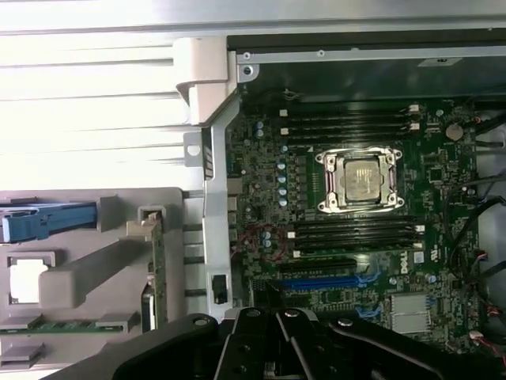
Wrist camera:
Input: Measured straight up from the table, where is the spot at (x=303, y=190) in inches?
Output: 0.8 inches.
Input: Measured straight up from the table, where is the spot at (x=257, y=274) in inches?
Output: 0.6 inches.
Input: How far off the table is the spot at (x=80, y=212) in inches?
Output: 2.8 inches.
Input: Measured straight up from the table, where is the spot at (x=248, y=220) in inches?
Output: 0.7 inches.
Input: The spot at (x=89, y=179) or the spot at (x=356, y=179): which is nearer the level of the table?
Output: The spot at (x=89, y=179).
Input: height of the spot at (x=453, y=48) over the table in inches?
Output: 6.4 inches.
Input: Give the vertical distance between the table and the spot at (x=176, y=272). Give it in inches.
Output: 0.0 inches.
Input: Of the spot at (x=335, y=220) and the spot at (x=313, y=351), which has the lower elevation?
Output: The spot at (x=335, y=220).
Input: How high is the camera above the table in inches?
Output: 14.6 inches.
